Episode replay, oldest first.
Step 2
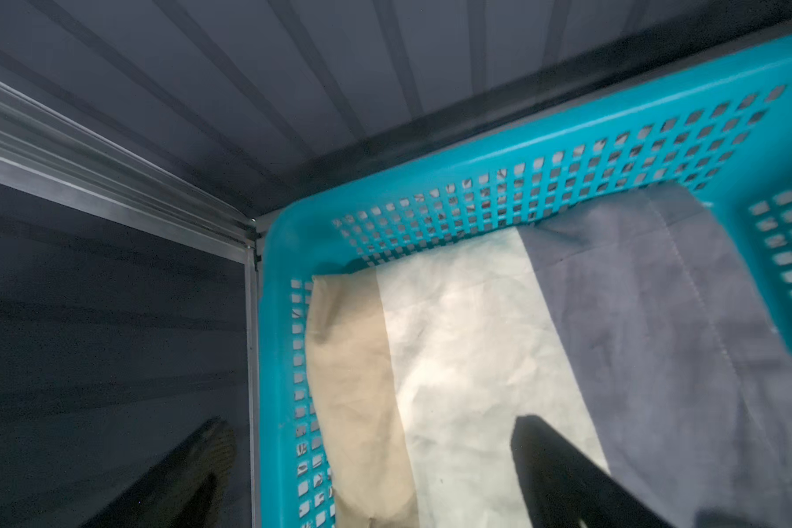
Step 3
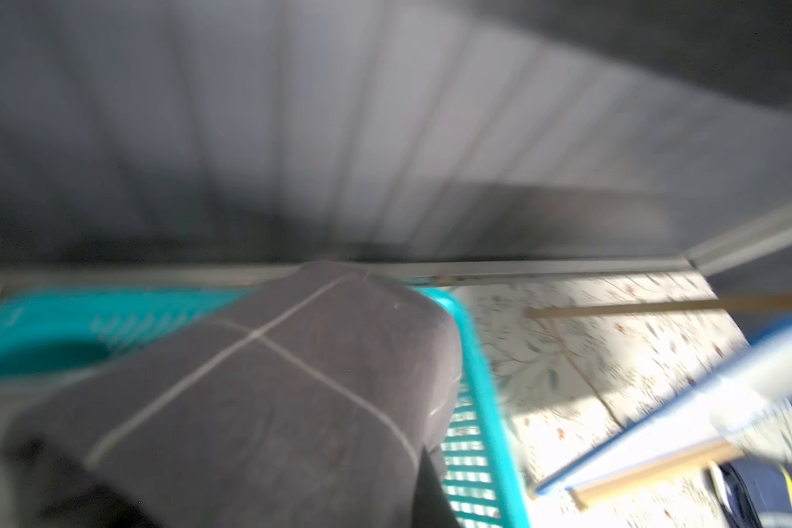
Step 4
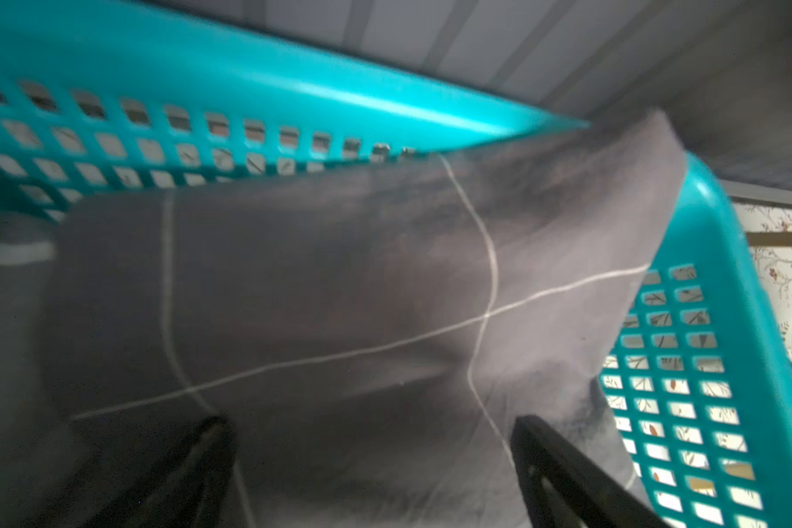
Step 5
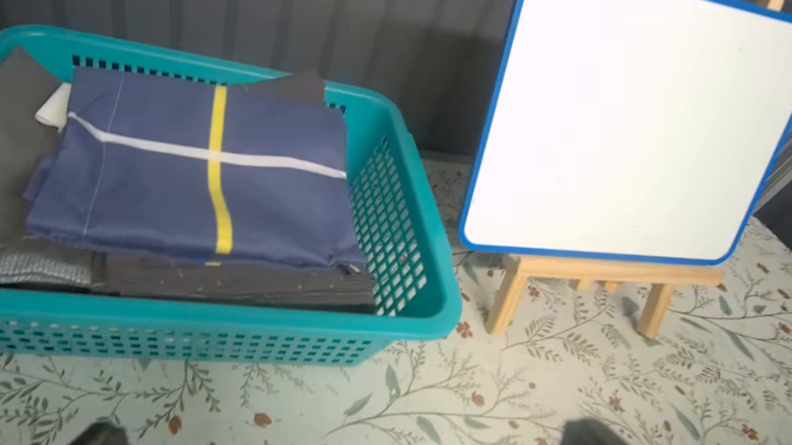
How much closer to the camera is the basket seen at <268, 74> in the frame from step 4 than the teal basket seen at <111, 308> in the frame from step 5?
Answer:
150 mm
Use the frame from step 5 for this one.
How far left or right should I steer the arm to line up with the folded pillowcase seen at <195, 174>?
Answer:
Left by 99 mm
